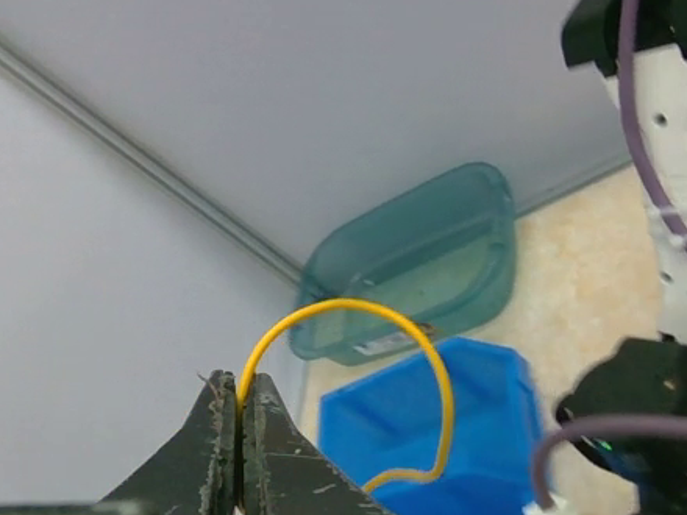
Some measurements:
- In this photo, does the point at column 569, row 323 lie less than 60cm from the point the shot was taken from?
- no
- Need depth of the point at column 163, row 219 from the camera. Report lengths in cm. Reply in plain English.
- The range from the camera to the point at column 163, row 219 is 103.8cm.
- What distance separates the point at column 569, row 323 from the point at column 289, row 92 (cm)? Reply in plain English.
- The real-world distance between the point at column 569, row 323 and the point at column 289, row 92 is approximately 46.6cm.
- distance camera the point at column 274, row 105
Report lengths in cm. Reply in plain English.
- Measured from the camera, the point at column 274, row 105 is 95.6cm away.
